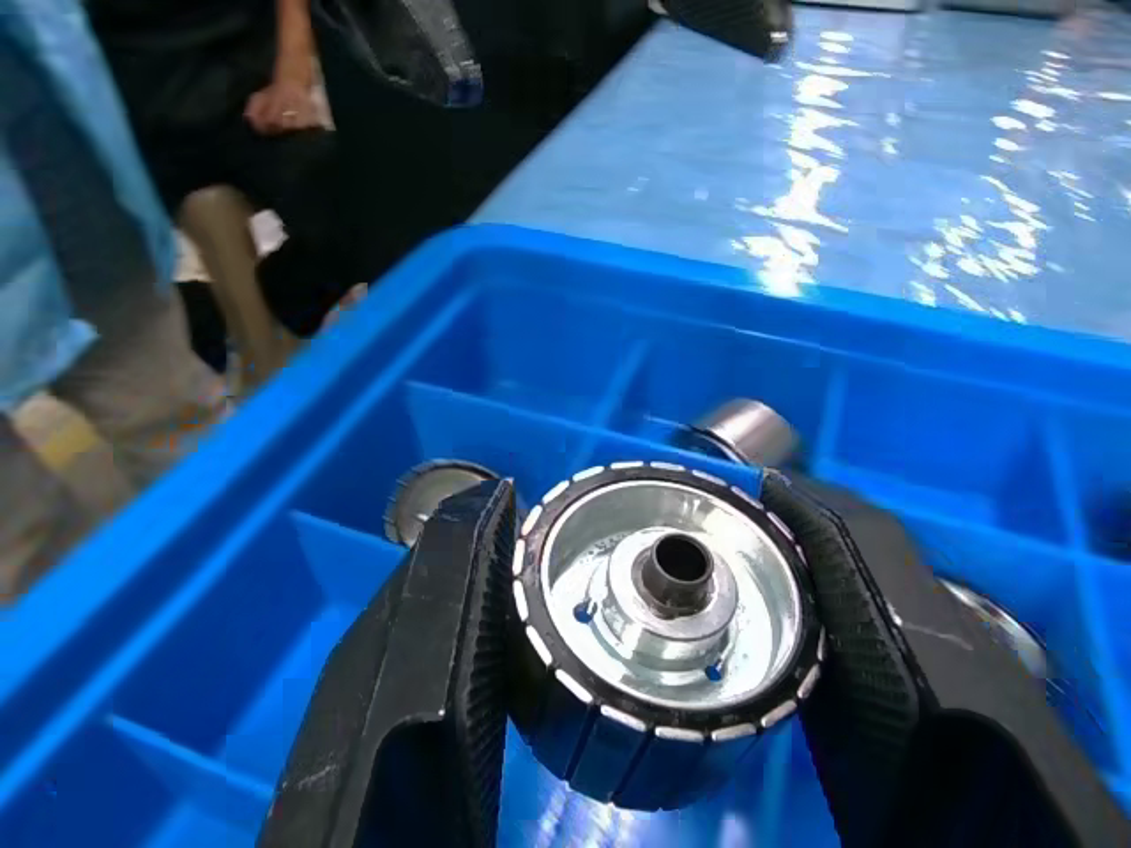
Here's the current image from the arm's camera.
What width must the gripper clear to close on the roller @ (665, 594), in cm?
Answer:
3.3 centimeters
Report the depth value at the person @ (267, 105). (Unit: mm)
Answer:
907 millimeters
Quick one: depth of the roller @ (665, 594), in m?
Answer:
0.072 meters
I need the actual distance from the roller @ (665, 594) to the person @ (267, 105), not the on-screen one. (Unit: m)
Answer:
1.015 meters
